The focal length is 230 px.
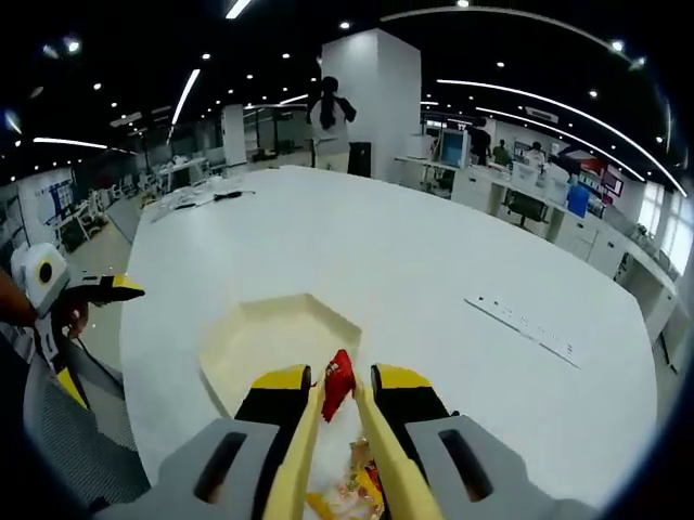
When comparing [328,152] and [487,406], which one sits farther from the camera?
[328,152]

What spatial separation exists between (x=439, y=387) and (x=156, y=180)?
6345 millimetres

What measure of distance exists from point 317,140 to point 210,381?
90.50 inches

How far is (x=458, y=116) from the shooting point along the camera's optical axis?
14.452 feet

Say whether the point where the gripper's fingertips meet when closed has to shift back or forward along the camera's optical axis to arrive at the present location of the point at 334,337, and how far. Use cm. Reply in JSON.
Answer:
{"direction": "forward", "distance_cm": 18.7}

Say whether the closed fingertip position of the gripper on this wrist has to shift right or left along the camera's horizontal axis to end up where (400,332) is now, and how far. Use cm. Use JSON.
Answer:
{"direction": "right", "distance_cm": 7.7}

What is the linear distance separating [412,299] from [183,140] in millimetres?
6592

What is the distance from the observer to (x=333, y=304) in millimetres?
383

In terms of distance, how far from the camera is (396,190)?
1.007m

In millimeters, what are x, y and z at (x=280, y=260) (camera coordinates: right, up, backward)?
(-138, 11, -499)

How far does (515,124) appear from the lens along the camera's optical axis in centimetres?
400.1

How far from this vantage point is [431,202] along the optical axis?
0.879m

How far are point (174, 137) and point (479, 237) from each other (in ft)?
21.934

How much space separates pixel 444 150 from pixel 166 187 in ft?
17.725

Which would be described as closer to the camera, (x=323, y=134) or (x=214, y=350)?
(x=214, y=350)

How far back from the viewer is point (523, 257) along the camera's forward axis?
0.519 meters

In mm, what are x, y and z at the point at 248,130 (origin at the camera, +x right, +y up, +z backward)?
(-2496, 3609, -4981)

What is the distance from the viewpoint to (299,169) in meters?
1.500

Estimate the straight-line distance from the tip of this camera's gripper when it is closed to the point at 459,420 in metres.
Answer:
0.079

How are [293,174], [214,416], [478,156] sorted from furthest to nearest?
[478,156] → [293,174] → [214,416]

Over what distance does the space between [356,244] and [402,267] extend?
0.449 ft

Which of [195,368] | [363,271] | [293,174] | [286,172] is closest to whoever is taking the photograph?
[195,368]

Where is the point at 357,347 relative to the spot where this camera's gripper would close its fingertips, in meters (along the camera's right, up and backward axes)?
(0.008, -0.051, -0.156)

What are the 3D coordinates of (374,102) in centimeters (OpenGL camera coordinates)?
(38.4, 194.4, -220.4)

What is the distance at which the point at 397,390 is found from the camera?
0.079 m

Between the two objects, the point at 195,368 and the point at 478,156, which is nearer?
the point at 195,368

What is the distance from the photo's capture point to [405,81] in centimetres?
224.5
